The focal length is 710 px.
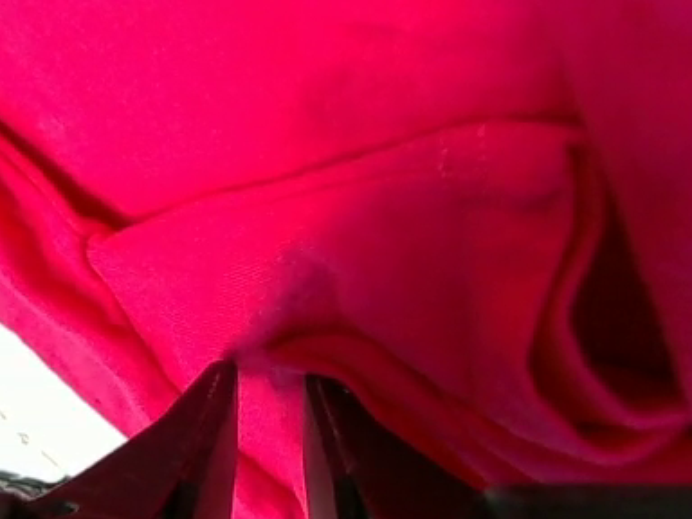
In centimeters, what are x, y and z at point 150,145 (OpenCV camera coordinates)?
(-3.5, -2.1, 12.5)

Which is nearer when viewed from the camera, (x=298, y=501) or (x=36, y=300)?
(x=36, y=300)

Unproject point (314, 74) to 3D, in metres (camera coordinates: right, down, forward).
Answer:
(-0.005, -0.026, 0.102)

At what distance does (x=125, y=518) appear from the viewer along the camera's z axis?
0.067 metres

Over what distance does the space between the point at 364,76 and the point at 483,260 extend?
30mm

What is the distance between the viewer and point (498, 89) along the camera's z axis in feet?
0.302

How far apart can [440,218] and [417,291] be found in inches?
0.51

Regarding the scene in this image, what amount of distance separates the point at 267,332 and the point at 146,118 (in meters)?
0.044

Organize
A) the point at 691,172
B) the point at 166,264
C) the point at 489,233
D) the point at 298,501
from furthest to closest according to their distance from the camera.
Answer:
the point at 298,501, the point at 166,264, the point at 489,233, the point at 691,172

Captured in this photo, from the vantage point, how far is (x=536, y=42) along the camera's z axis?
8.6cm

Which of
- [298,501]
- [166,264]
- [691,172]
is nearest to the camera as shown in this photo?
[691,172]

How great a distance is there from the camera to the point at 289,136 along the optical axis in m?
0.111

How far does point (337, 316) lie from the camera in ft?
0.398

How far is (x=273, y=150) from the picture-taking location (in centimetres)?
11.5

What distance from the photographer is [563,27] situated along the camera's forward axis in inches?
3.16

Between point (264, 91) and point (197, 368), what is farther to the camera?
point (197, 368)

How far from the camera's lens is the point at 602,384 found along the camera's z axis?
9.6 cm

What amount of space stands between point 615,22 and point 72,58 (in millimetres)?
87

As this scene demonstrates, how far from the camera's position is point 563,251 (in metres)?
0.093

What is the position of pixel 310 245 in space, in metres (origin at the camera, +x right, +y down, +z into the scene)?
(-0.006, -0.002, 0.112)

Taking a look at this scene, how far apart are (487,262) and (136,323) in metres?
0.083

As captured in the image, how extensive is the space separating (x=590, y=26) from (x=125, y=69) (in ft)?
0.241

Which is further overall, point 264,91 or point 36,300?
point 36,300
